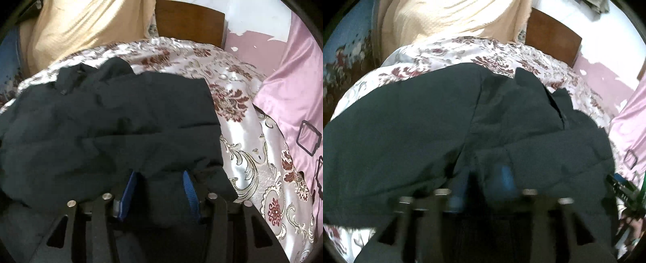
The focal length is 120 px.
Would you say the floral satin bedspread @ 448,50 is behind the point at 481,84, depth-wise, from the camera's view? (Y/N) Y
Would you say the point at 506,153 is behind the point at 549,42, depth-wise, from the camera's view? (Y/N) N
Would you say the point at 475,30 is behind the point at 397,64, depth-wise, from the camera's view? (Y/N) Y
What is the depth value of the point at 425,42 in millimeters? About 450 mm.
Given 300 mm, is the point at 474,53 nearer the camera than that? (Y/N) N
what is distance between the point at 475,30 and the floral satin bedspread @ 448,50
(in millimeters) Just about 441 mm.
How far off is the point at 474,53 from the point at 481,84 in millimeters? Best guess: 300 mm.
